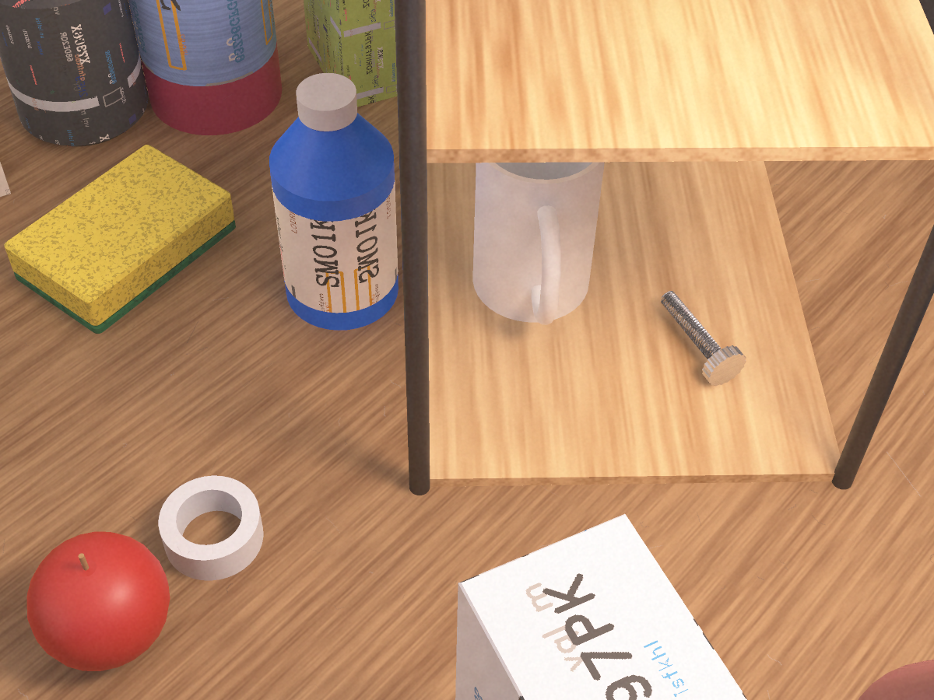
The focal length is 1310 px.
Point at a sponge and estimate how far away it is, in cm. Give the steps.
Position in the image: (121, 237)
Edge pixels: (42, 296), (198, 174)
Apparent span = sqrt((198 - 42)^2 + (296 - 174)^2) = 198 px
Actual span ≈ 11.6 cm
Depth = focal length * actual span / apparent span = 1310 * 11.6 / 198 = 76.7 cm
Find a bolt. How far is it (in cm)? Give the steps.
Position in the image: (716, 356)
Edge pixels: (664, 294), (734, 377)
Apparent span = sqrt((734 - 664)^2 + (377 - 294)^2) = 109 px
Actual span ≈ 6.2 cm
Depth = focal length * actual span / apparent span = 1310 * 6.2 / 109 = 74.5 cm
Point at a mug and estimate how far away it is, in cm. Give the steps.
Position in the image: (530, 225)
Edge pixels: (474, 240), (593, 244)
Apparent span = sqrt((593 - 474)^2 + (244 - 240)^2) = 119 px
Actual span ≈ 6.5 cm
Depth = focal length * actual span / apparent span = 1310 * 6.5 / 119 = 71.6 cm
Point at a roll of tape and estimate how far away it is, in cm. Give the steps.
Position in the image: (200, 503)
Edge pixels: (201, 478), (221, 578)
Apparent span = sqrt((221 - 201)^2 + (578 - 478)^2) = 102 px
Actual span ≈ 5.2 cm
Depth = focal length * actual span / apparent span = 1310 * 5.2 / 102 = 66.8 cm
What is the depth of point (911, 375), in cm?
72.8
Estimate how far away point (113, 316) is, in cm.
73.9
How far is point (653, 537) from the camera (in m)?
0.657
